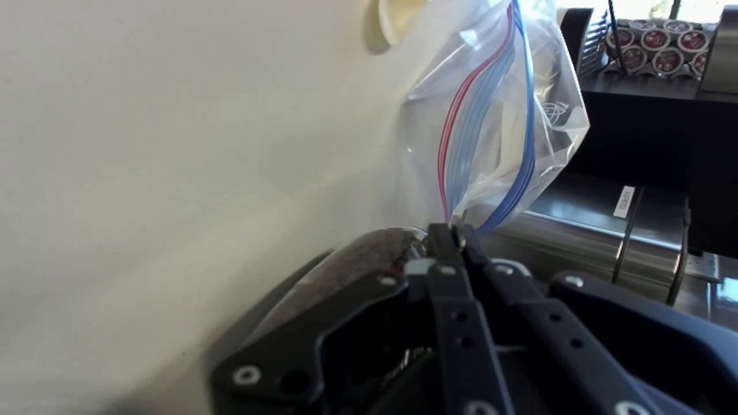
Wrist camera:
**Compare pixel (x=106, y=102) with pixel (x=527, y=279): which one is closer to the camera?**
Pixel (x=527, y=279)

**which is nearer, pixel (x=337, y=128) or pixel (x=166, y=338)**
Pixel (x=166, y=338)

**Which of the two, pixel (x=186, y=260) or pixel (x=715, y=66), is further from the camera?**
Pixel (x=715, y=66)

